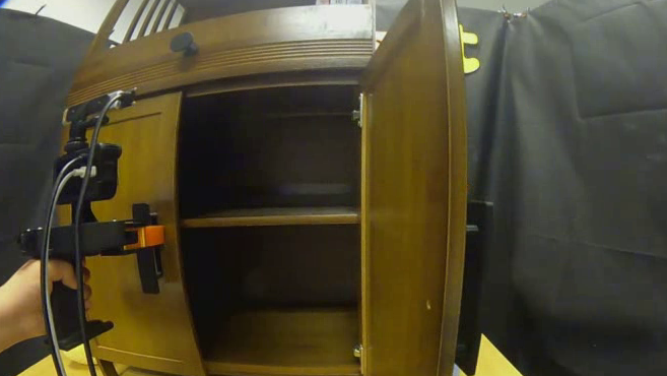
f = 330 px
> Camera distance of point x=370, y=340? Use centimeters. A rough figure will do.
Approximately 39 centimeters
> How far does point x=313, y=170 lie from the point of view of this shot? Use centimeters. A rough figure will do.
Approximately 72 centimeters
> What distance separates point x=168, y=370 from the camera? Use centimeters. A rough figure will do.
Approximately 43 centimeters
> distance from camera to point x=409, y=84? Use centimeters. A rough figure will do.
Approximately 22 centimeters
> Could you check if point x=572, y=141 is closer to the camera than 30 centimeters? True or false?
False
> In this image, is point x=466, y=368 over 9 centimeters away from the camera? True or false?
True
